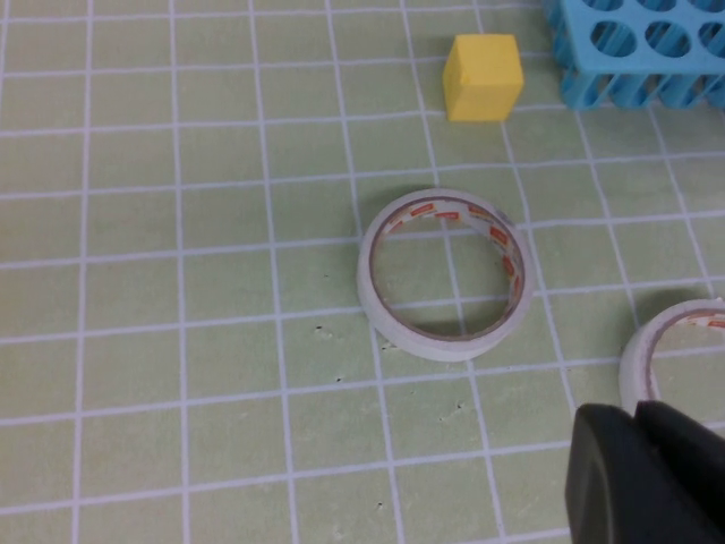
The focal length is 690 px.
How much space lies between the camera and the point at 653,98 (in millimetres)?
487

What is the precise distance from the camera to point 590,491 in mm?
103

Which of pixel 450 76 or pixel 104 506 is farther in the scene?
pixel 450 76

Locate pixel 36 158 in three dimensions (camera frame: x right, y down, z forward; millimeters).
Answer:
(-199, -75, 420)

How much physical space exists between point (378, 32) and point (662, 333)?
0.922 feet

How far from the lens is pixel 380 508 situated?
13.96 inches

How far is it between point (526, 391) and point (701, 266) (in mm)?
150

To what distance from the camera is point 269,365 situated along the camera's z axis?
1.245ft

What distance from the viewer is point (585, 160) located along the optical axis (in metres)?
0.47

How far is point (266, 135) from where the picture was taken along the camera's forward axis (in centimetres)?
44.7

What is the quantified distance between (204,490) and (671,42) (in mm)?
401

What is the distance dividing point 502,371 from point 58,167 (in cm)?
29.0

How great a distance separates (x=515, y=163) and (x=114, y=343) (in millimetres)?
274

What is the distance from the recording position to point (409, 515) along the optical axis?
35.5 cm

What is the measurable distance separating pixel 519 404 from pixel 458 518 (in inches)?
2.85

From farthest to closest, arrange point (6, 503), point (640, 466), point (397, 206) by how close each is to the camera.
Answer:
1. point (397, 206)
2. point (6, 503)
3. point (640, 466)

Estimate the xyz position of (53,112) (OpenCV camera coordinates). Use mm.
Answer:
(-196, -106, 435)

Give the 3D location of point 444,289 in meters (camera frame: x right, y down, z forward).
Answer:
(0.047, 0.005, 0.412)

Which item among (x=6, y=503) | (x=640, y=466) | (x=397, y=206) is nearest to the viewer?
(x=640, y=466)

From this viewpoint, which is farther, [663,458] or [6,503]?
[6,503]

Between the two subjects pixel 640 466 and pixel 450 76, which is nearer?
pixel 640 466

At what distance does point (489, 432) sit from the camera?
378 mm

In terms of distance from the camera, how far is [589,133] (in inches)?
18.80
